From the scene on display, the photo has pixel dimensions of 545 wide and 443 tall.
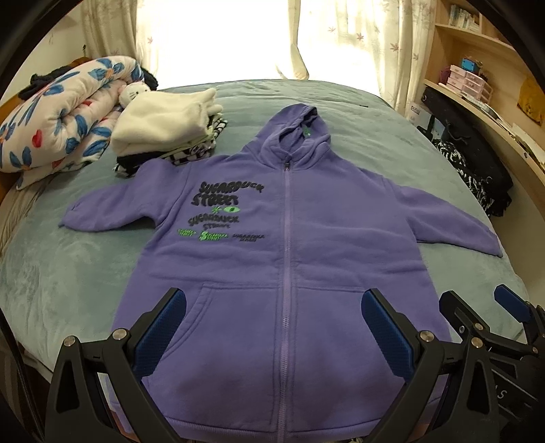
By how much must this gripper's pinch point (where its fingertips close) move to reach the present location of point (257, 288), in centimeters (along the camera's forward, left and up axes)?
(14.3, 1.8, -4.2)

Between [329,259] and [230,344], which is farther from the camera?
[329,259]

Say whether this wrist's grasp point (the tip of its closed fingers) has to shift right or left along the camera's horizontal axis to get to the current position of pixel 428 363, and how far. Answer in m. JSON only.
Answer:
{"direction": "right", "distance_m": 0.055}

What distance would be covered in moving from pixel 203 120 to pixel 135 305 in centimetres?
41.5

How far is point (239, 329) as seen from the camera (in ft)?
0.760

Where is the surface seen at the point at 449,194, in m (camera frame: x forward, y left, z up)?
(0.450, -0.535, 0.112)

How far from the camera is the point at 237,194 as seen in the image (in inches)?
16.12

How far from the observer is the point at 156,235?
32.0 centimetres

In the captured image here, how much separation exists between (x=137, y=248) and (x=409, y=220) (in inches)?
20.88

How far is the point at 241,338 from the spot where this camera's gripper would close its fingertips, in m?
0.135

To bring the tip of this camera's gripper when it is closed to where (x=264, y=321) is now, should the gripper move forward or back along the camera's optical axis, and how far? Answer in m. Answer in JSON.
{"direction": "forward", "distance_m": 0.108}

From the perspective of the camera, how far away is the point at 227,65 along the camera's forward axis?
97.5cm

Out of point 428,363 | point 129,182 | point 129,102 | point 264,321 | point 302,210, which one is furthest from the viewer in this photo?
point 129,102

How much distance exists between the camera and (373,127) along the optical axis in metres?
0.663

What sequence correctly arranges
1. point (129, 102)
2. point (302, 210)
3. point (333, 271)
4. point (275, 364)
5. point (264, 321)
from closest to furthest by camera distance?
point (275, 364), point (264, 321), point (333, 271), point (302, 210), point (129, 102)

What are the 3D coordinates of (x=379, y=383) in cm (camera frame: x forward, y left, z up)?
(17.2, -12.8, -17.8)

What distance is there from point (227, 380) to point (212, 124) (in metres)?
0.588

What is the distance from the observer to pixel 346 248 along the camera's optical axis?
0.324m

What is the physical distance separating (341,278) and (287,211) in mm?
157

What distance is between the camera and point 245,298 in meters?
0.263

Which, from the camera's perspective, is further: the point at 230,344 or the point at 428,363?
the point at 230,344

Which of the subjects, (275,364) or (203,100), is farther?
(203,100)

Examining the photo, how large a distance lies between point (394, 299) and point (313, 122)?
0.543 metres

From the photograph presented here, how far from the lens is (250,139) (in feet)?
1.826

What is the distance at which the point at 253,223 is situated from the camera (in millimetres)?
357

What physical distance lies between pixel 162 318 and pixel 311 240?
0.920ft

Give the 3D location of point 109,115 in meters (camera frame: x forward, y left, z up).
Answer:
(0.592, 0.695, 0.499)
